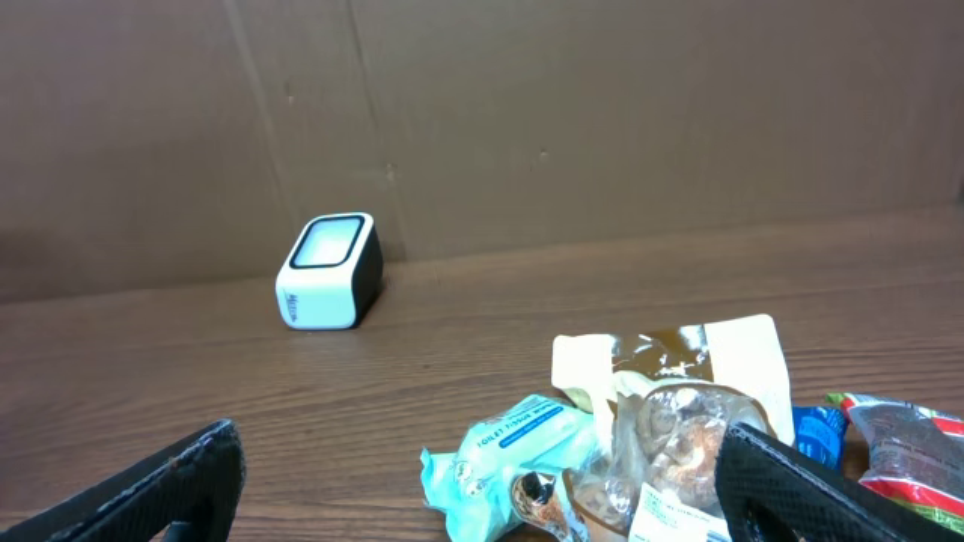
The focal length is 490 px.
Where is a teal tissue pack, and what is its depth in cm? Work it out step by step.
Pixel: (520, 443)
Edges: (435, 508), (594, 424)
Size in the image = √((594 − 435)² + (508 − 424)²) = 180 px
Physical size ≈ 10.5 cm
Distance = focal length × physical size ÷ size in the image = 490 × 10.5 ÷ 180 = 28.6 cm
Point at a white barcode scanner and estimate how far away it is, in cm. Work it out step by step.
Pixel: (329, 271)
Edges: (279, 271), (383, 271)
Size in the image = 383 − 279 = 104 px
Physical size ≈ 11.5 cm
Distance = focal length × physical size ÷ size in the image = 490 × 11.5 ÷ 104 = 54.2 cm
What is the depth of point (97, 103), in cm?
61.8
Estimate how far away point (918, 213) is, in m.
0.56
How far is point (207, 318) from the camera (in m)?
0.60
